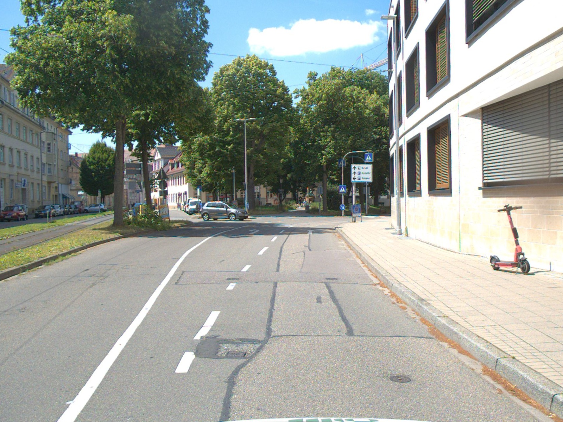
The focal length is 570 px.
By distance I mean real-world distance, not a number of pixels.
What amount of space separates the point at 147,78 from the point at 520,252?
880 inches

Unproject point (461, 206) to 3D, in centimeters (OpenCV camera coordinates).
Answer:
(467, -10, 1454)

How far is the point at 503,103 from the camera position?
12.3 m

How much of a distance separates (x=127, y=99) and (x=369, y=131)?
4299 cm

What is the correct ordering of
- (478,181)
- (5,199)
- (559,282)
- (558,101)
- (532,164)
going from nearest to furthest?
1. (559,282)
2. (558,101)
3. (532,164)
4. (478,181)
5. (5,199)

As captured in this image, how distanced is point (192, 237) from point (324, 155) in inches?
1498

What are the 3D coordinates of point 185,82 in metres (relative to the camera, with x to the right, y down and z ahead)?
(-4.85, -6.23, 29.05)

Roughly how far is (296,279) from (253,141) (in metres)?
52.0

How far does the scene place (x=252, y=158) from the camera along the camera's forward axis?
2402 inches

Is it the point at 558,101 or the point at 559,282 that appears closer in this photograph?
the point at 559,282

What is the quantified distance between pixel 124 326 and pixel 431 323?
3.93 meters

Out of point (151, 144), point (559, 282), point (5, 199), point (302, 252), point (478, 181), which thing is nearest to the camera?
point (559, 282)

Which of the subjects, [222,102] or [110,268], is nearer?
[110,268]

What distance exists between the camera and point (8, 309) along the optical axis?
8941mm

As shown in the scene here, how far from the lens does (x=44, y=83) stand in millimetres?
26013

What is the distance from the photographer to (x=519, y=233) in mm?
10523

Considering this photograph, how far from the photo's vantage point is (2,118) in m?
65.0

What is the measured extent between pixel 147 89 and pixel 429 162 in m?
16.6

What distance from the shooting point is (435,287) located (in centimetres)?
917

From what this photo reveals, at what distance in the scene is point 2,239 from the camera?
26715mm

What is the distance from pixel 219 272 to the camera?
12670mm

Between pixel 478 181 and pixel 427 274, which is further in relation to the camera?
pixel 478 181

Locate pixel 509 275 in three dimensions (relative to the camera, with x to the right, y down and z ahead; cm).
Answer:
(405, 109, 994)
